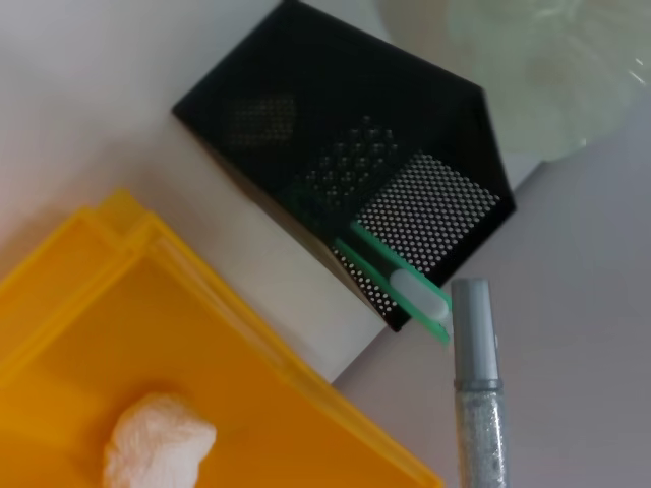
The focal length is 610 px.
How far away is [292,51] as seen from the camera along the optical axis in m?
0.244

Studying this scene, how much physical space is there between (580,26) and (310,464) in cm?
31.4

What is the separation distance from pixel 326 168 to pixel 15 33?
4.44 inches

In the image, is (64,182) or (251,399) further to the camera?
(251,399)

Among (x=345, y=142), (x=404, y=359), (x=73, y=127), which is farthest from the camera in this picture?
(x=404, y=359)

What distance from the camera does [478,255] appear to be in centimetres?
45.2

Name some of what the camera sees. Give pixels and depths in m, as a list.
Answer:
- paper ball [159, 443]: 0.299 m
- yellow trash can [153, 334]: 0.309 m

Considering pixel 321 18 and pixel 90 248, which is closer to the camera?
pixel 90 248

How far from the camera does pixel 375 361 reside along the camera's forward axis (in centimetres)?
45.0

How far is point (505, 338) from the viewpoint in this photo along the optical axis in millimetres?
414

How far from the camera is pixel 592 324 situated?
391 millimetres

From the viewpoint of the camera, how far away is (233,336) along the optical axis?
0.205 m

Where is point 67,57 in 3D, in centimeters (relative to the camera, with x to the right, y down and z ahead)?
(-9.4, -6.7, 22.1)

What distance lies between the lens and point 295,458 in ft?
1.228

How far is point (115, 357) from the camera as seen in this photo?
30.3cm

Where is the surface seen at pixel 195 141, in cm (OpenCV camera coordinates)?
(-6.0, -4.6, 27.2)

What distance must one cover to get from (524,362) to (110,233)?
28.8 centimetres

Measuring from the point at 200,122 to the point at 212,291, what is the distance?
0.257 ft
